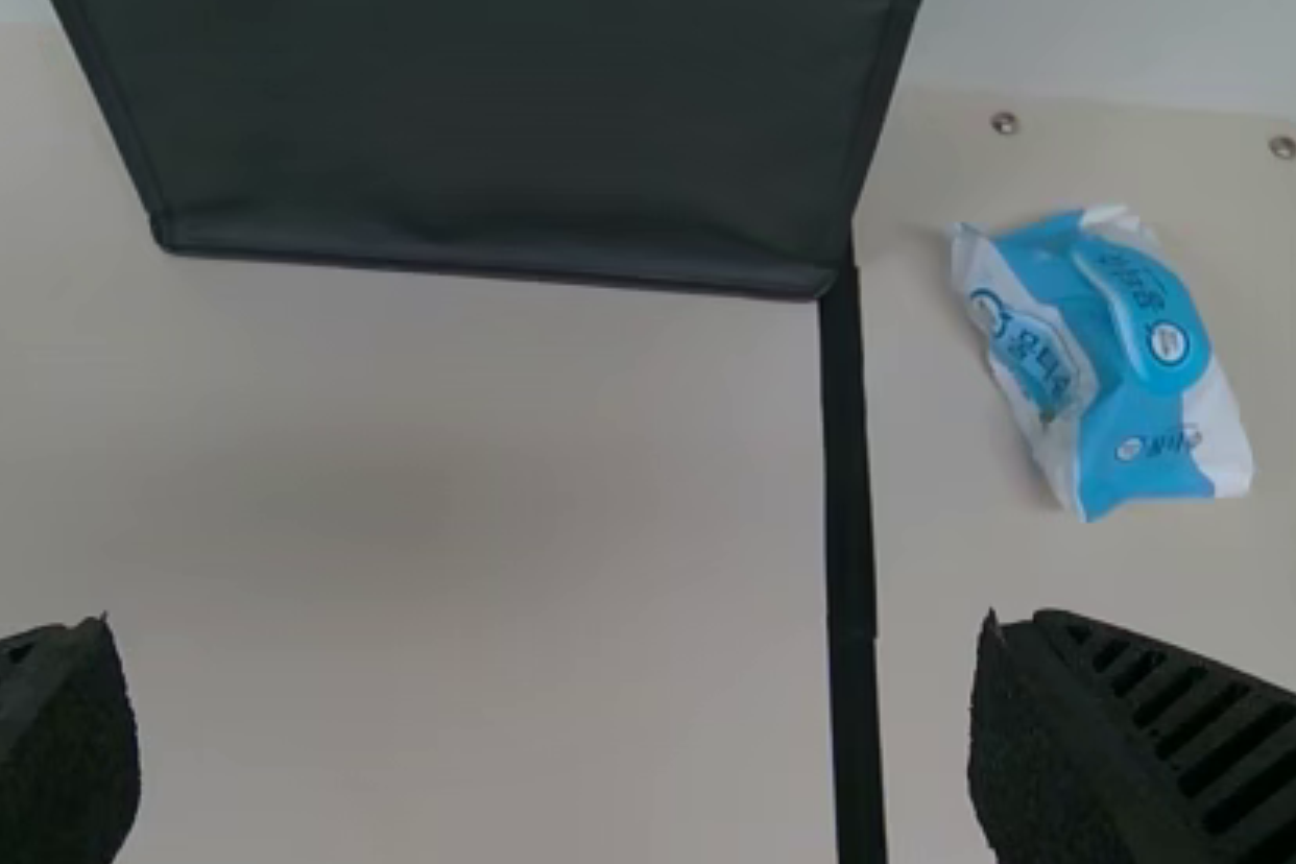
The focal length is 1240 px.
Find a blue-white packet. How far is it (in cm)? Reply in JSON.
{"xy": [1103, 358], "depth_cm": 46.5}
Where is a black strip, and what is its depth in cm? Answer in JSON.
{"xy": [859, 730], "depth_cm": 45.5}
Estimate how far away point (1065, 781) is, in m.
0.094
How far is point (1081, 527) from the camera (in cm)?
49.9
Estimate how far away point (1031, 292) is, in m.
0.485
